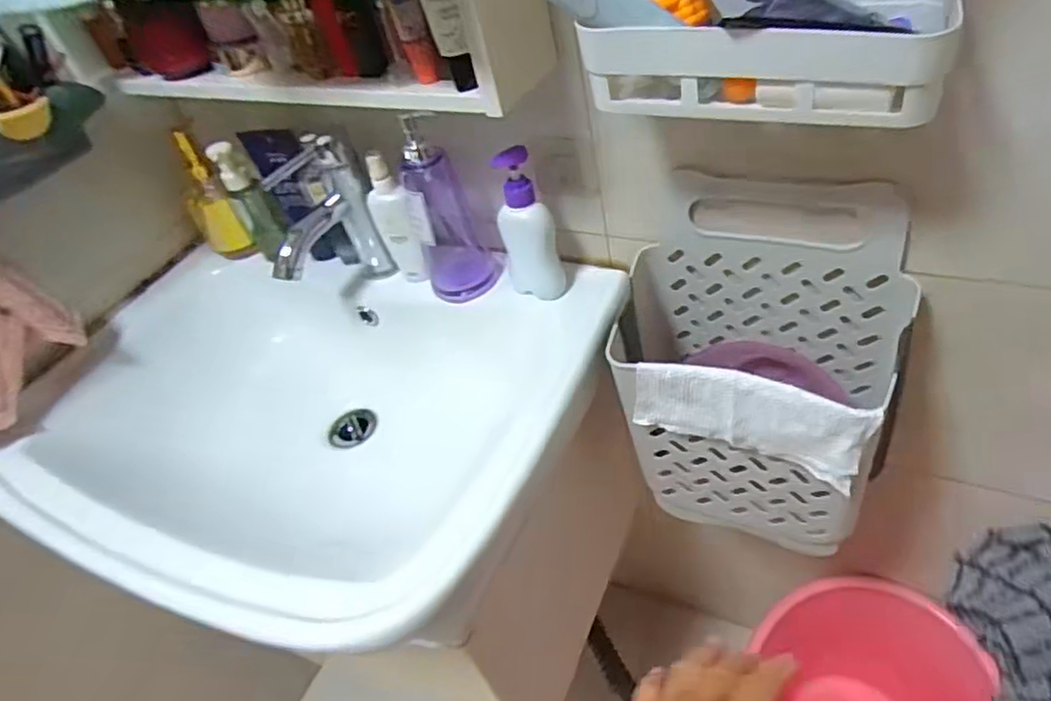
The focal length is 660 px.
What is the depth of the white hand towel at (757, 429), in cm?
57.6
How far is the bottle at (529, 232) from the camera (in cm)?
70.1
